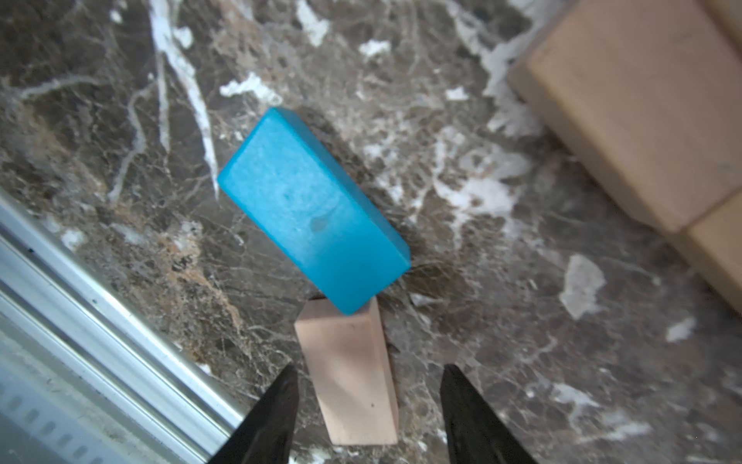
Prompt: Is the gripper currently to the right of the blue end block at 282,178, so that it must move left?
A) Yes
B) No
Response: A)

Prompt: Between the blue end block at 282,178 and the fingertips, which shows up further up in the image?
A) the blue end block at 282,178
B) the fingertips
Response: A)

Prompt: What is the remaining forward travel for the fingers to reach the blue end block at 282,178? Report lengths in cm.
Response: 1.3cm

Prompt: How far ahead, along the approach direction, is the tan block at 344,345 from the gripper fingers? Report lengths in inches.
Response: 0.2in

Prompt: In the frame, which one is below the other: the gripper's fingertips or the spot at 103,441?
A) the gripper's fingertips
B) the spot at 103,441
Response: B)

